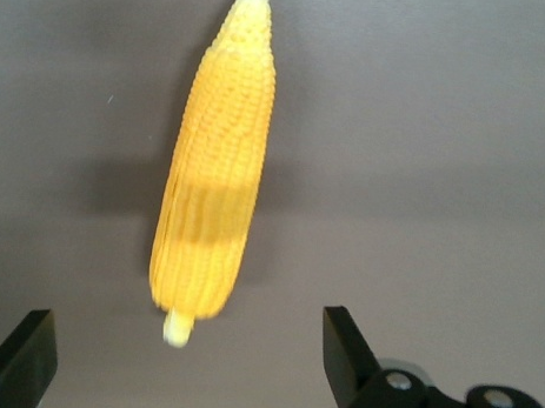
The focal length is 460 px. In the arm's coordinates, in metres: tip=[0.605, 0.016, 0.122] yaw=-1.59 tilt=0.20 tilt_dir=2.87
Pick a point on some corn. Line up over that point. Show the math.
Corn: at (219, 154)
Going straight down, the gripper lands at: (204, 223)
Error right in the image ≈ 0.007 m
Error up in the image ≈ 0.036 m
Image right, in the arm's axes = (cos(yaw), sin(yaw)) = (cos(-1.59), sin(-1.59)) = (-0.019, -1.000)
Image up, in the arm's axes = (-sin(yaw), cos(yaw)) = (1.000, -0.019)
Move = error right * image right + error up * image up = 0.007 * (-0.019, -1.000) + 0.036 * (1.000, -0.019) = (0.036, -0.008) m
Target = tip + move = (0.605, 0.016) + (0.036, -0.008) = (0.641, 0.008) m
Distance to move = sqrt(0.036^2 + (-0.008)^2) = 0.037 m
Lined up to begin with (within 0.02 m)? 0.037 >= 0.02, so no
